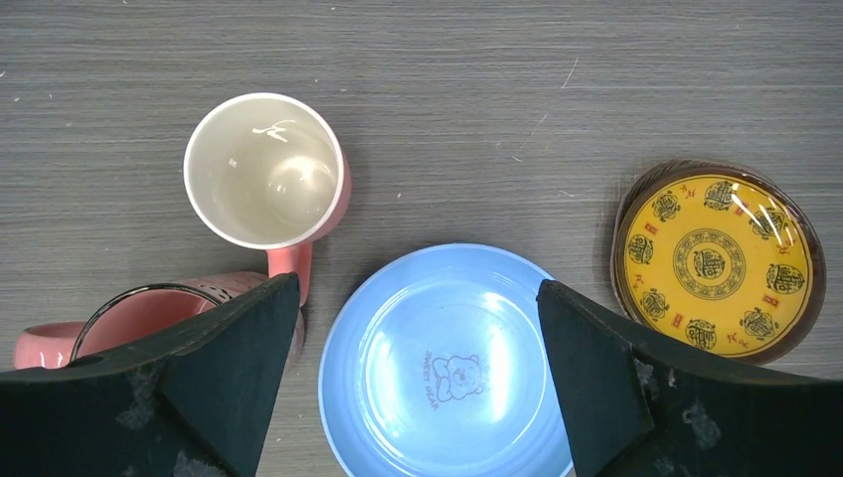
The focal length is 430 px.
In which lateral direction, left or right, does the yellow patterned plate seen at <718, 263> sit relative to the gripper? Right.
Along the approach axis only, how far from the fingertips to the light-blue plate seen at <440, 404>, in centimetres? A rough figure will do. ~3 centimetres.
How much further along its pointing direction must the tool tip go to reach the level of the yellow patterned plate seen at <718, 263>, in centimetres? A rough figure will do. ~11 centimetres.
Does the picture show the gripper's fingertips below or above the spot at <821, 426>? Above.
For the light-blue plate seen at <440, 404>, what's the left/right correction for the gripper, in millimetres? Right 16 millimetres.
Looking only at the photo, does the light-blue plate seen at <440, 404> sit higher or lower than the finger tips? Lower.
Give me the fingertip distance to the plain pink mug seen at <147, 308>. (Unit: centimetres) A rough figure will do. ~15 centimetres.
